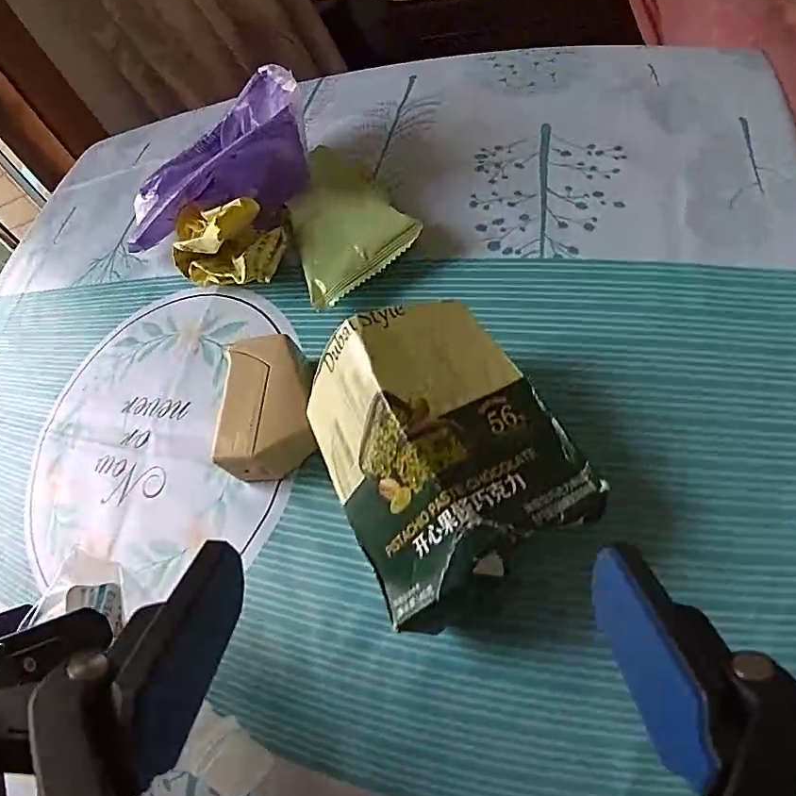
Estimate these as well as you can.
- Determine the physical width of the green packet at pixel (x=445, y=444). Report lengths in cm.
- about 7.7cm
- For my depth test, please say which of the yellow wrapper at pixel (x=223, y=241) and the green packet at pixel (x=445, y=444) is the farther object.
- the yellow wrapper
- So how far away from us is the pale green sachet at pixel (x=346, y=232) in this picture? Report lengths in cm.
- about 28.0cm
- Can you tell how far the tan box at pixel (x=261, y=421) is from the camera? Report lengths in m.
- about 0.233m
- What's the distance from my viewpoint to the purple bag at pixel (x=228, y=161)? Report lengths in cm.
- about 27.4cm
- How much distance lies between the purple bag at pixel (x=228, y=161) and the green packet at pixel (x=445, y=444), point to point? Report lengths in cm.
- about 20.1cm
